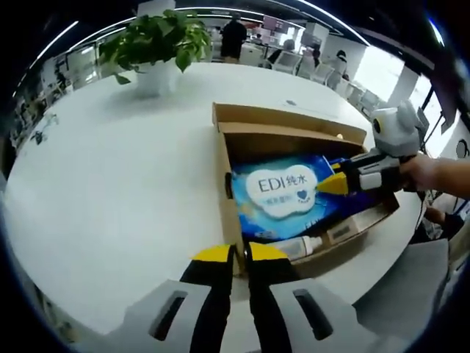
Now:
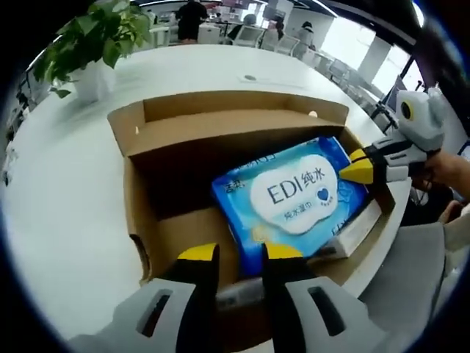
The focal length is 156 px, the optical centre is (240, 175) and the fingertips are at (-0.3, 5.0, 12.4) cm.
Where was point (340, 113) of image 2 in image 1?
[360, 136]
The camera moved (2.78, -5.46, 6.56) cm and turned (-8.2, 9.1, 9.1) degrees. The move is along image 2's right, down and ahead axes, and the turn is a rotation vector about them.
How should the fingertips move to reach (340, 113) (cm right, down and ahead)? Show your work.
In image 1: (360, 136)
Lens distortion: too large to triangulate
Depth ≈ 21.4 cm
Right of the camera ≈ 17.3 cm
Down from the camera ≈ -10.7 cm
From the fingertips = (right, down, depth) - fingertips = (17.3, -10.7, 21.4) - (-0.3, 5.0, 12.4) = (17.6, -15.7, 9.0) cm
Between the fingers? no
